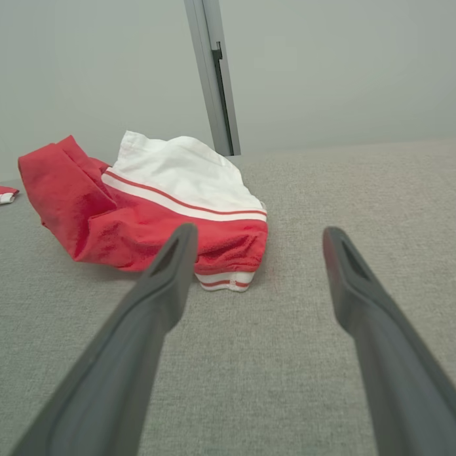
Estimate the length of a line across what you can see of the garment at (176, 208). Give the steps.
True size ≈ 19.1 cm
Edges: (21, 174), (267, 228)
Apparent size = √((267 − 21)² + (228 − 174)²) = 252 px
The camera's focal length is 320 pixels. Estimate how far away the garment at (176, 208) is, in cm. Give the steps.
Distance = focal length × true size / apparent size = 320 × 19.1 / 252 = 24.3 cm
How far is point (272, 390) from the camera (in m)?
0.18
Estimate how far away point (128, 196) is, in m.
0.28
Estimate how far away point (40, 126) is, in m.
0.80
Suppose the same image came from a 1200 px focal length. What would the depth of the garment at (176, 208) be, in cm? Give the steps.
Distance = focal length × true size / apparent size = 1200 × 19.1 / 252 = 91.0 cm
